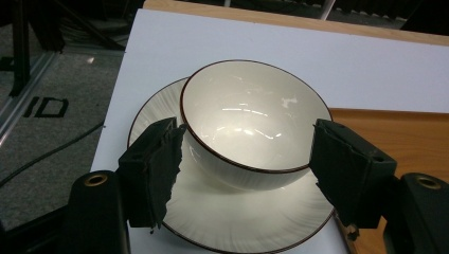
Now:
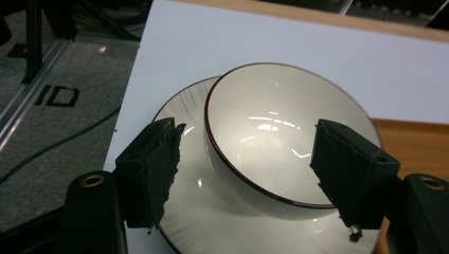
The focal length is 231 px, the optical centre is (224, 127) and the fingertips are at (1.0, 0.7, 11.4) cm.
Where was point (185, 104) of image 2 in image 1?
[168, 101]
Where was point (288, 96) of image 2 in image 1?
[255, 87]
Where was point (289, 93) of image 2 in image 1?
[255, 85]
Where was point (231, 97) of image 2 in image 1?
[204, 92]
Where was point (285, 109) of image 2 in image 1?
[253, 100]
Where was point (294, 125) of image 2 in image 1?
[262, 113]
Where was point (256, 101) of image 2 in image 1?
[227, 93]
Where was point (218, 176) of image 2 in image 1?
[200, 164]
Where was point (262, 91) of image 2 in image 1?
[231, 85]
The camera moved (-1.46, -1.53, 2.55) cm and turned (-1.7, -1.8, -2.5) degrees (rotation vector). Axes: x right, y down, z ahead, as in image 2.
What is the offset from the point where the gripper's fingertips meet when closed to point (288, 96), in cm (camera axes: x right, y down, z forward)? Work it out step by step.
In image 1: (255, 87)
Lens distortion: small
With the camera's turn undone = (255, 87) rotated by (1.7, 1.8, 2.5) degrees = (265, 81)
Shift in x = 265 − 288 = -23 px
Pixels from centre = 265 − 224 = 41 px
Depth = (focal length × move right − pixels from centre × move ahead) ÷ shift = (231 × (-1.46) − 41 × 2.55) ÷ (-23) = (-337.26 − 104.55) ÷ (-23) = -441.81 ÷ (-23) = 19.2 cm
Right of the camera = (x − centre x) × depth ÷ focal length = (288 − 224) × 19.2 ÷ 231 = 5.3 cm
Down from the camera = (y − centre y) × depth ÷ focal length = (96 − 127) × 19.2 ÷ 231 = -2.6 cm
From the fingertips = (right, down, depth) − fingertips = (5.3, -2.6, 19.2) − (1.0, 0.7, 11.4) = (4.3, -3.3, 7.8) cm
Between the fingers? no
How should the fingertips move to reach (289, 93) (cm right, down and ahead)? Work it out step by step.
In image 1: (255, 85)
Lens distortion: small
With the camera's turn undone = (255, 85) rotated by (1.7, 1.8, 2.5) degrees = (265, 79)
Shift in x = 265 − 289 = -24 px
Pixels from centre = 265 − 224 = 41 px
Depth = (focal length × move right − pixels from centre × move ahead) ÷ shift = (231 × (-1.46) − 41 × 2.55) ÷ (-24) = (-337.26 − 104.55) ÷ (-24) = -441.81 ÷ (-24) = 18.4 cm
Right of the camera = (x − centre x) × depth ÷ focal length = (289 − 224) × 18.4 ÷ 231 = 5.2 cm
Down from the camera = (y − centre y) × depth ÷ focal length = (93 − 127) × 18.4 ÷ 231 = -2.7 cm
From the fingertips = (right, down, depth) − fingertips = (5.2, -2.7, 18.4) − (1.0, 0.7, 11.4) = (4.2, -3.4, 7.0) cm
Between the fingers? no
